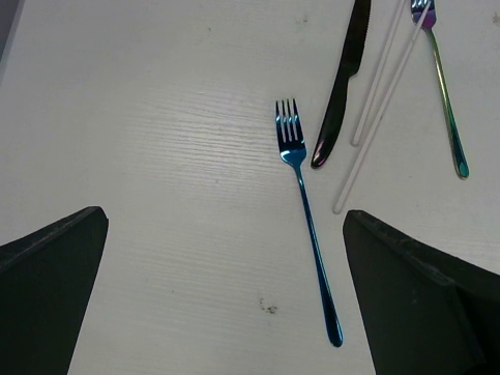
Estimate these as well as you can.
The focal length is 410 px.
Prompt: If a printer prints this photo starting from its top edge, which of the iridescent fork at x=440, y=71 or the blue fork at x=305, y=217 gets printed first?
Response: The iridescent fork.

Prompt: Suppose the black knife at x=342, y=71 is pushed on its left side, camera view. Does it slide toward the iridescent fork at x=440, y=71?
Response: Yes.

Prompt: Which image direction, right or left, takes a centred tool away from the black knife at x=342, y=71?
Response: Left.

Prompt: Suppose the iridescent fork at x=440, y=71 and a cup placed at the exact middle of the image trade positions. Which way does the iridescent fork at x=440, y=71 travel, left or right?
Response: Left.

